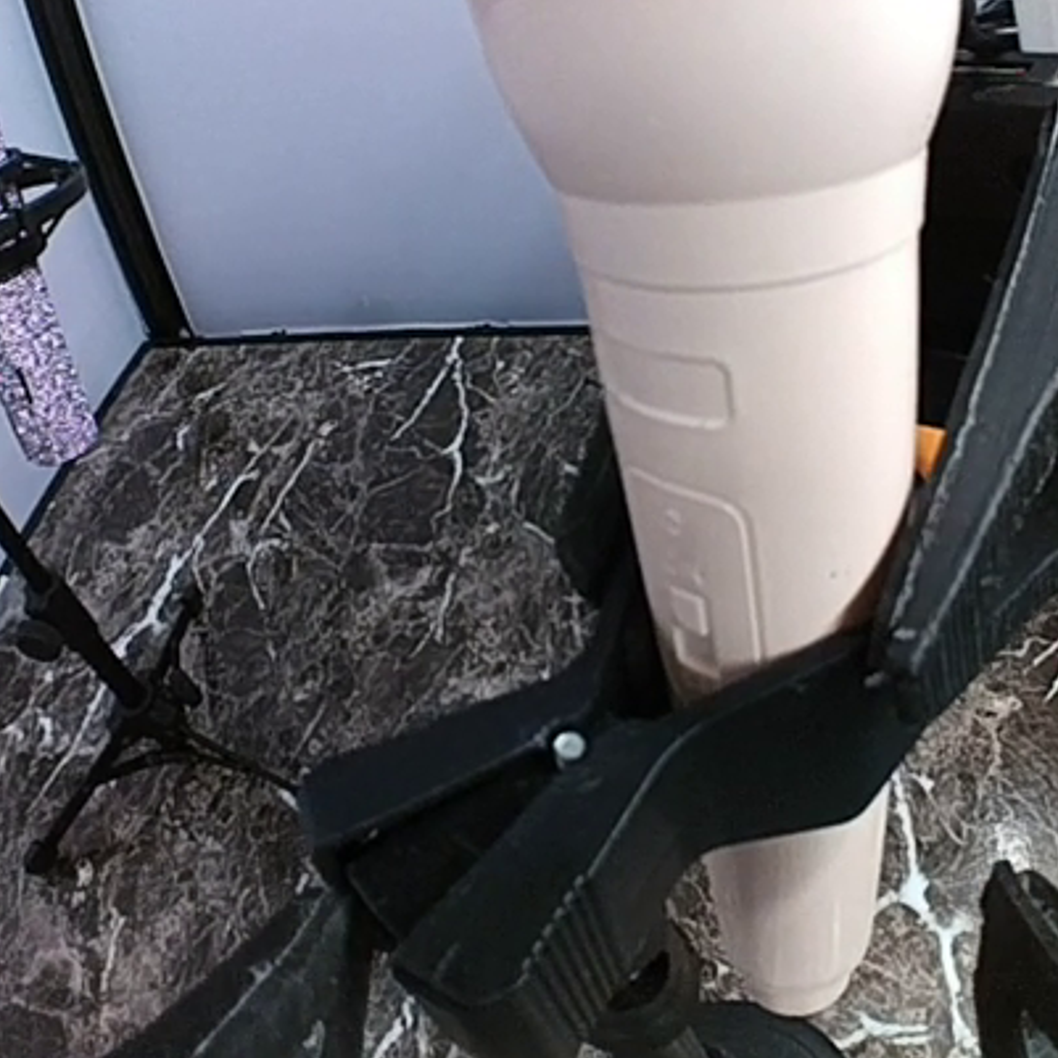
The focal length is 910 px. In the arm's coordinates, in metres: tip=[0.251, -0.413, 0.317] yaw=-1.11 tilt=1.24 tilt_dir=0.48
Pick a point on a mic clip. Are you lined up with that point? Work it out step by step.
Mic clip: at (623, 798)
Where the gripper would land, going straight down: (672, 934)
Gap right in the image ≈ -0.004 m
Gap up in the image ≈ 0.008 m
Image right, in the arm's axes = (cos(yaw), sin(yaw)) = (cos(-1.11), sin(-1.11)) = (0.445, -0.896)
Image up, in the arm's axes = (-sin(yaw), cos(yaw)) = (0.896, 0.445)
Move = gap right × image right + gap up × image up = -0.004 × (0.445, -0.896) + 0.008 × (0.896, 0.445) = (0.005, 0.007) m
New position = tip + move = (0.251, -0.413) + (0.005, 0.007) = (0.256, -0.406) m
Distance to move = √(0.005² + 0.007²) = 0.009 m
Lined up (within 0.02 m)? 0.009 < 0.02, so yes
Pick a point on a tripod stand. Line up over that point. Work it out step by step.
Tripod stand: at (127, 692)
Where the gripper would land, going straight down: (672, 934)
Gap right in the image ≈ -0.267 m
Gap up in the image ≈ 0.165 m
Image right, in the arm's axes = (cos(yaw), sin(yaw)) = (cos(-1.11), sin(-1.11)) = (0.445, -0.896)
Image up, in the arm's axes = (-sin(yaw), cos(yaw)) = (0.896, 0.445)
Move = gap right × image right + gap up × image up = -0.267 × (0.445, -0.896) + 0.165 × (0.896, 0.445) = (0.029, 0.313) m
New position = tip + move = (0.251, -0.413) + (0.029, 0.313) = (0.280, -0.100) m
Distance to move = √(0.029² + 0.313²) = 0.314 m
Lined up already (within 0.02 m)? 0.314 ≥ 0.02, so no
